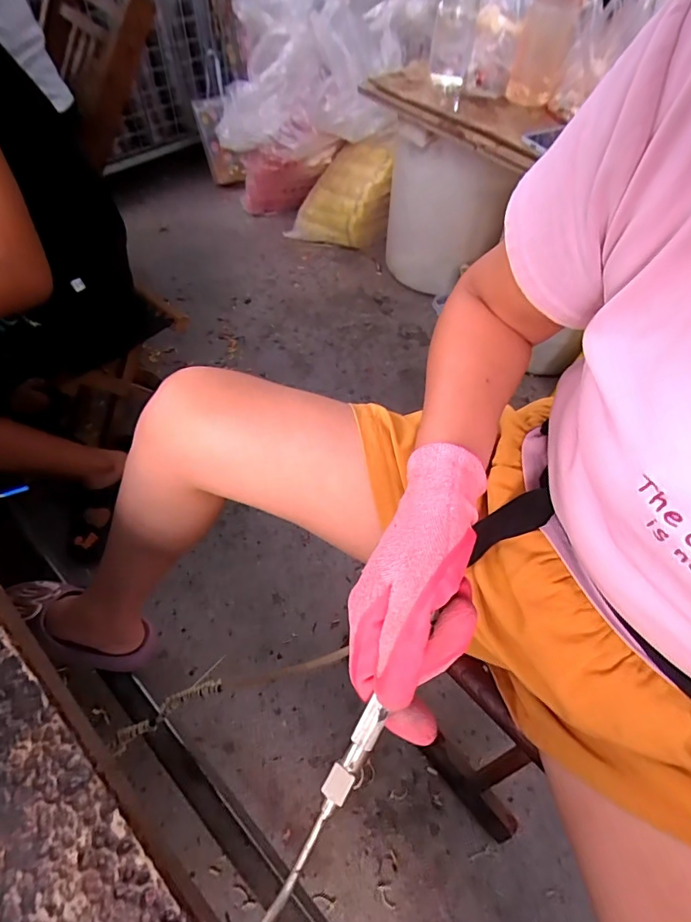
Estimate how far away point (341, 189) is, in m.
1.31
